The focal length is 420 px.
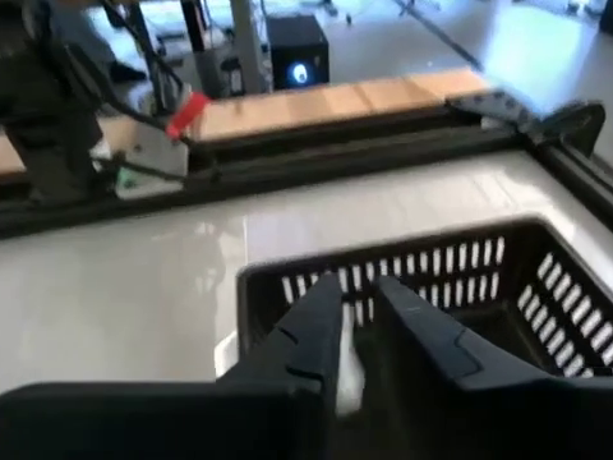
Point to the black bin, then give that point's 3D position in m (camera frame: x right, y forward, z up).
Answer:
(558, 318), at (0.120, 0.190, -0.042)

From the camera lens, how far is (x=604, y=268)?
0.795ft

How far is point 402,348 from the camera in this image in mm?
80

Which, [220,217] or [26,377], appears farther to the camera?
[220,217]

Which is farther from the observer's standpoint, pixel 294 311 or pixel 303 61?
pixel 303 61

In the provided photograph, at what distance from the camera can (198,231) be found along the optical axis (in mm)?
309

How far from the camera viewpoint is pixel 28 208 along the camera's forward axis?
316 millimetres

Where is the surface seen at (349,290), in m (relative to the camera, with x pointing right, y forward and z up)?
(0.022, 0.208, -0.030)

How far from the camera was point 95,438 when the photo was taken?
0.035 metres

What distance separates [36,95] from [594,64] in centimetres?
304.5

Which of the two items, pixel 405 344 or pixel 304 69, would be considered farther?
pixel 304 69

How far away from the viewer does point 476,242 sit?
204mm

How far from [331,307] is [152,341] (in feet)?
0.608

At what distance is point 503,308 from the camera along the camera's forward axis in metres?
0.220

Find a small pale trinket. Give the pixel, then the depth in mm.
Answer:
(351,371), 207 mm

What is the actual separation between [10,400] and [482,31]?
355.7 cm

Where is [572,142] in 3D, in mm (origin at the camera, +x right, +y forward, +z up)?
(219, 329, 72)

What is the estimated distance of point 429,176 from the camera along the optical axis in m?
0.330

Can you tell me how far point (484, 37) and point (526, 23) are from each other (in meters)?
0.484
